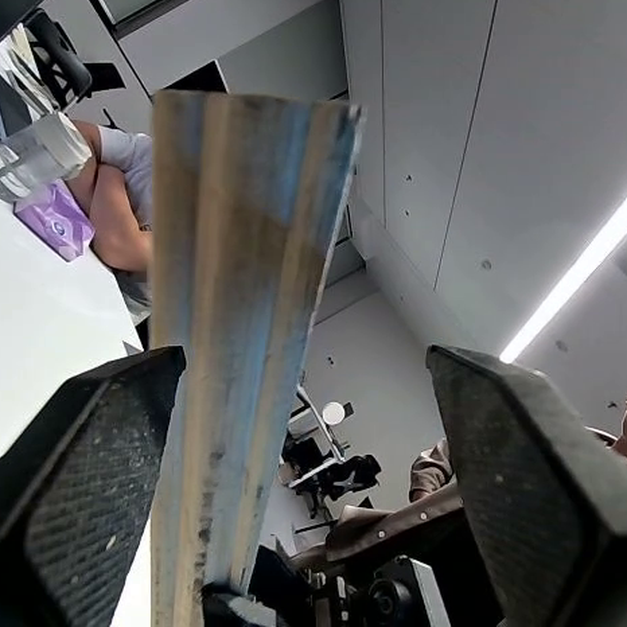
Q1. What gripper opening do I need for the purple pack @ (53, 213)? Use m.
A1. 0.088 meters

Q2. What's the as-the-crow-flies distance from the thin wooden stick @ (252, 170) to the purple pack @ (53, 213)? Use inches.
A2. 29.8 inches

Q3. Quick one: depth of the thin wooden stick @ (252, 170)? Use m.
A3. 0.080 meters

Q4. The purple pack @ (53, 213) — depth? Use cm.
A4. 69.8 centimeters

